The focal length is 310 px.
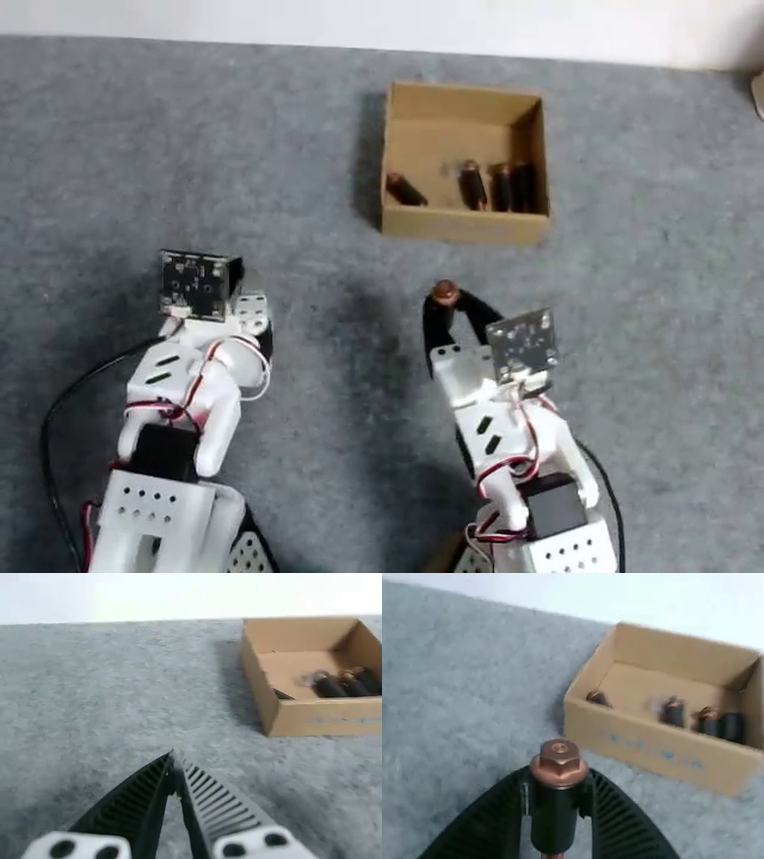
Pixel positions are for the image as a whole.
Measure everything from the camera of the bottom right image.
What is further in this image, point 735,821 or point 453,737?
point 453,737

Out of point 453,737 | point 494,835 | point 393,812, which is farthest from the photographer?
point 453,737

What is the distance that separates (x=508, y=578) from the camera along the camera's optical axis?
0.47 metres

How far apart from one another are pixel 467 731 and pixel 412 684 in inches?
3.96

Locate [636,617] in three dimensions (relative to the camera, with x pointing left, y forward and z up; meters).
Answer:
(-0.088, 0.434, 0.137)

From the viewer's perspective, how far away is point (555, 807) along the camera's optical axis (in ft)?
0.38

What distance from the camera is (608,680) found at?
1.139ft

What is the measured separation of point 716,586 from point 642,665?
130mm

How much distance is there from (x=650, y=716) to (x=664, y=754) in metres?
0.07

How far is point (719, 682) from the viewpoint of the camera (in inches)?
13.45

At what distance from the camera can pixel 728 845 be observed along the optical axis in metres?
0.21

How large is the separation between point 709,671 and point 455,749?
0.883ft

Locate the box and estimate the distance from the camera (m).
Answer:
[656,749], 0.240 m

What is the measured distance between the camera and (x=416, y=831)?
21.6 centimetres

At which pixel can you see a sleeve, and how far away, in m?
(553,815), 0.117 m

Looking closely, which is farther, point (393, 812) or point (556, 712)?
point (556, 712)

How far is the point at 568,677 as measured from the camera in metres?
0.35

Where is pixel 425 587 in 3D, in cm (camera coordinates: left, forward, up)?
(25.4, 54.1, 22.1)

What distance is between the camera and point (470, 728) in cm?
28.8
